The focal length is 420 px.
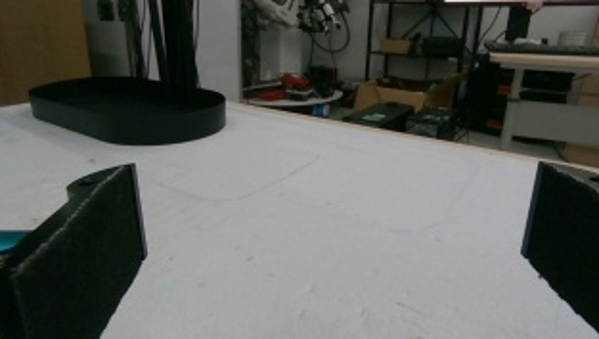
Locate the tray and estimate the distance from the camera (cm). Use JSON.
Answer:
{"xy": [125, 117], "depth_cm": 41.1}

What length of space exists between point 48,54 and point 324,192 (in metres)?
1.38

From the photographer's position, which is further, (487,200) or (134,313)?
(487,200)

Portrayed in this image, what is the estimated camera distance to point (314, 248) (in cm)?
24.3

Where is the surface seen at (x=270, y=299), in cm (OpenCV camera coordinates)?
(-1.4, 6.2, 19.9)

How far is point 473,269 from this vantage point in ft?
0.74

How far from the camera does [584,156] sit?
204.8 centimetres

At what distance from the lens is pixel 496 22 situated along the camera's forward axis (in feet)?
8.80

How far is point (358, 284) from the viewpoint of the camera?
0.21 meters

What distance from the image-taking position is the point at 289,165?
1.218 feet

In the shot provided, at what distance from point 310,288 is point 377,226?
77mm

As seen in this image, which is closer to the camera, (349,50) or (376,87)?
(376,87)

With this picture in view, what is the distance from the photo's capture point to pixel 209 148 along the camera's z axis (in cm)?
41.2

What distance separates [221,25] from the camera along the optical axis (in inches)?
65.44

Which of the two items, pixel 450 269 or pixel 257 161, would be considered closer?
pixel 450 269

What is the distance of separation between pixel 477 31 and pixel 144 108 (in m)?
2.65

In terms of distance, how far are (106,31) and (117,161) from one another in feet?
4.85

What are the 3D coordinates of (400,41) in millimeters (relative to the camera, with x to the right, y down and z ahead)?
(654, -831, 2698)
